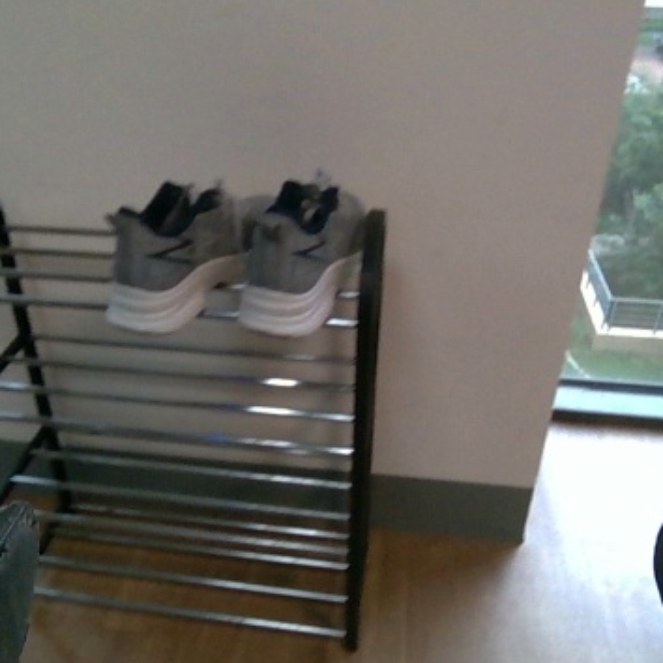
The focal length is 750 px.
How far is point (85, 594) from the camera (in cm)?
105.7
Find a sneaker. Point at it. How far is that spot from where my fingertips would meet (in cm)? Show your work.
Where the fingertips would meet: at (345, 530), depth ~ 10.0 cm
Sneaker: at (180, 246), depth ~ 65.0 cm
Ahead = object depth - fingertip depth = 65.0 - 10.0 = 55.0 cm
Right of the fingertips ~ -10.0 cm
Down from the fingertips ~ -12.4 cm
Straight-line distance = sqrt(ahead**2 + right**2 + down**2) = sqrt(55.0**2 + (-10.0)**2 + (-12.4)**2) = 57.3 cm
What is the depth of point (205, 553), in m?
1.103
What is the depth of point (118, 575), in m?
1.077
